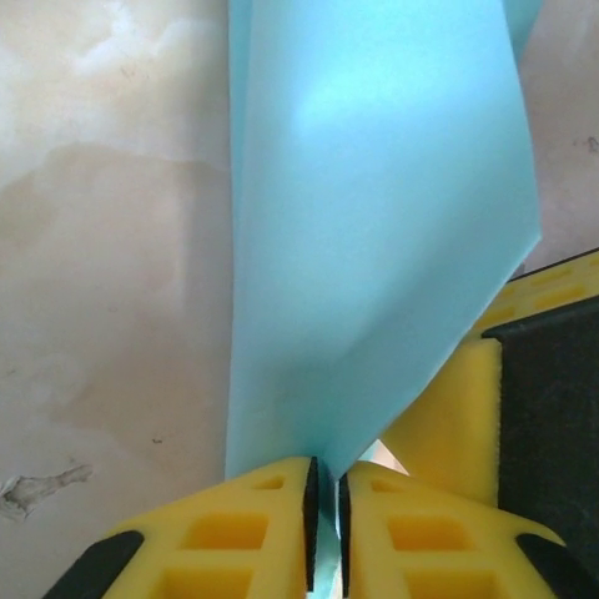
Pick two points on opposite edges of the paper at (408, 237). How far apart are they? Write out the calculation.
Real size ~ 5.2 cm
Edge pixels: (235, 236), (537, 239)
Size in the image = sqrt((537 - 235)**2 + (239 - 236)**2) = 302 px
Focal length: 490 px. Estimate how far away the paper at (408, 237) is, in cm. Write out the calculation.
Depth = focal length * real size / size in the image = 490 * 5.2 / 302 = 8.4 cm
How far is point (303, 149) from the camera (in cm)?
7.9
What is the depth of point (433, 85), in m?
0.078
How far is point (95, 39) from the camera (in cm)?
7.6
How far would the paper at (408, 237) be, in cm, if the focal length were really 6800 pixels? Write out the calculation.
Depth = focal length * real size / size in the image = 6800 * 5.2 / 302 = 117.1 cm
